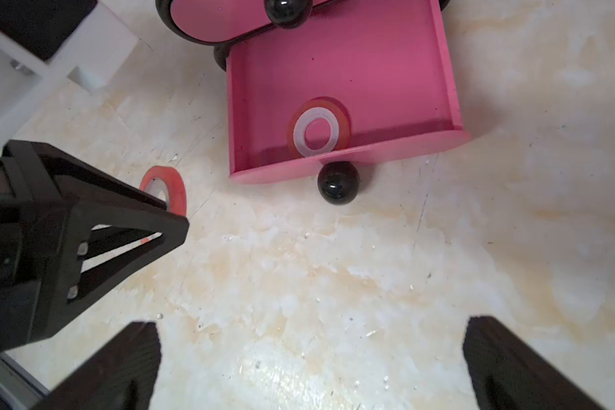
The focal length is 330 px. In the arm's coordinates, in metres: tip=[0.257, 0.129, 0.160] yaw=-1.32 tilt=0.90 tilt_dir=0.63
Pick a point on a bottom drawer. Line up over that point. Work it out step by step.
Bottom drawer: pixel (365, 57)
Spot straight below the gripper: (403, 313)
Gap right in the image ≈ -0.012 m
Gap up in the image ≈ 0.184 m
Image right, in the arm's axes = (cos(yaw), sin(yaw)) = (cos(-1.32), sin(-1.32)) = (0.248, -0.969)
Image up, in the arm's axes = (-sin(yaw), cos(yaw)) = (0.969, 0.248)
Move = gap right * image right + gap up * image up = -0.012 * (0.248, -0.969) + 0.184 * (0.969, 0.248) = (0.175, 0.057) m
Goal = tip + move = (0.257, 0.129) + (0.175, 0.057) = (0.432, 0.186) m
Distance to move = sqrt(0.175^2 + 0.057^2) = 0.184 m
Lined up before the move (within 0.02 m)? 0.184 >= 0.02, so no
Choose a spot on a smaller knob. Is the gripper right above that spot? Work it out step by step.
Smaller knob: pixel (289, 1)
Spot straight below the gripper: (403, 313)
Gap right in the image ≈ -0.037 m
Gap up in the image ≈ 0.173 m
Image right, in the arm's axes = (cos(yaw), sin(yaw)) = (cos(-1.32), sin(-1.32)) = (0.248, -0.969)
Image up, in the arm's axes = (-sin(yaw), cos(yaw)) = (0.969, 0.248)
Move = gap right * image right + gap up * image up = -0.037 * (0.248, -0.969) + 0.173 * (0.969, 0.248) = (0.158, 0.079) m
Goal = tip + move = (0.257, 0.129) + (0.158, 0.079) = (0.415, 0.208) m
Distance to move = sqrt(0.158^2 + 0.079^2) = 0.177 m
Lined up (within 0.02 m)? 0.177 >= 0.02, so no
